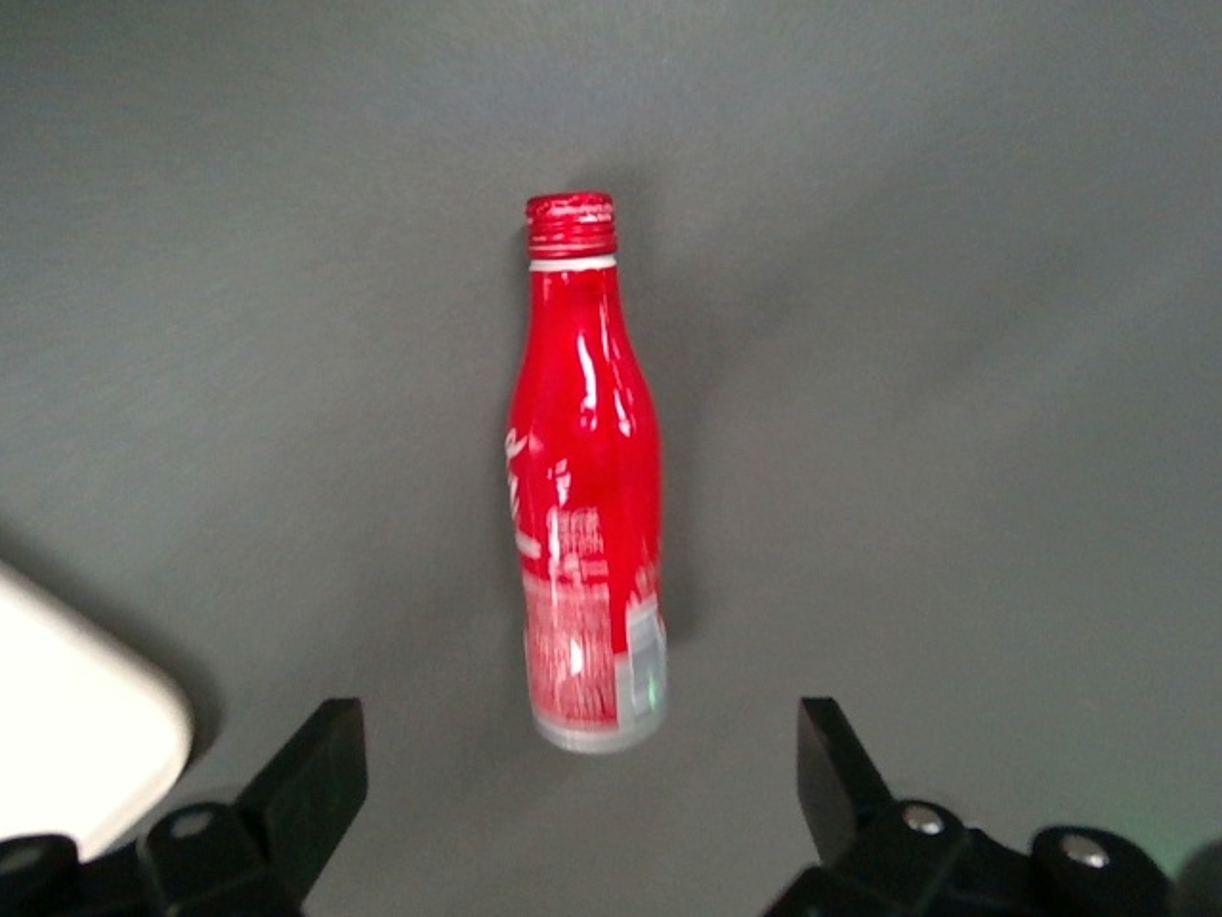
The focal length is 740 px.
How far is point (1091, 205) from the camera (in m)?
0.281
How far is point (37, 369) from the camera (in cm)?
23.2
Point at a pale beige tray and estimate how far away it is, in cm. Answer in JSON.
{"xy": [77, 717], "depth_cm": 26.1}
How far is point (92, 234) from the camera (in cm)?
22.4
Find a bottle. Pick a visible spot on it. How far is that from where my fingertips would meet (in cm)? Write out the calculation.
Where the fingertips would meet: at (573, 712), depth ≈ 15.5 cm
Bottle: at (583, 537), depth ≈ 22.7 cm
Forward = object depth - fingertip depth = 22.7 - 15.5 = 7.2 cm
Right of the fingertips ≈ -0.1 cm
Down from the fingertips ≈ -2.9 cm
Distance = √(forward² + right² + down²) = √(7.2² + (-0.1)² + (-2.9)²) = 7.8 cm
